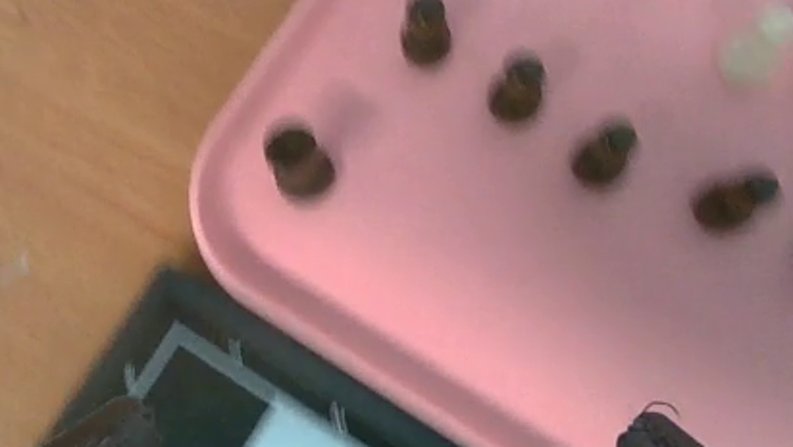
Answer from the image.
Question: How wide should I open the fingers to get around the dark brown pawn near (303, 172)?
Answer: 0.014 metres

